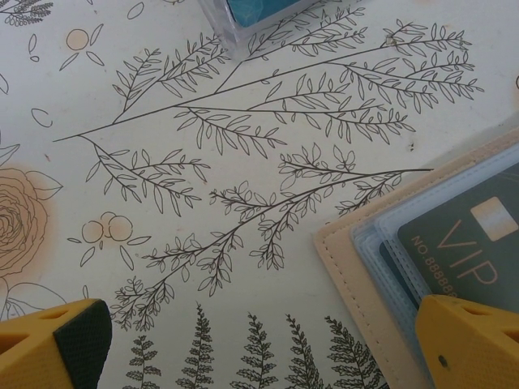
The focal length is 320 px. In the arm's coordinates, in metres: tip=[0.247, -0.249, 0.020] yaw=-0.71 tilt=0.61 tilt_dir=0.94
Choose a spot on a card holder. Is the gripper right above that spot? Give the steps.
Card holder: at (345, 271)
Going straight down, the gripper lands at: (265, 304)
Error right in the picture ~ 0.027 m
Error up in the picture ~ 0.010 m
Picture right, in the arm's axes = (cos(yaw), sin(yaw)) = (cos(-0.71), sin(-0.71)) = (0.758, -0.652)
Picture up, in the arm's axes = (-sin(yaw), cos(yaw)) = (0.652, 0.758)
Move = error right * picture right + error up * picture up = 0.027 * (0.758, -0.652) + 0.010 * (0.652, 0.758) = (0.027, -0.010) m
New position = tip + move = (0.247, -0.249) + (0.027, -0.010) = (0.274, -0.259) m
Distance to move = sqrt(0.027**2 + (-0.010)**2) = 0.029 m
Lined up (within 0.02 m)? 0.029 >= 0.02, so no
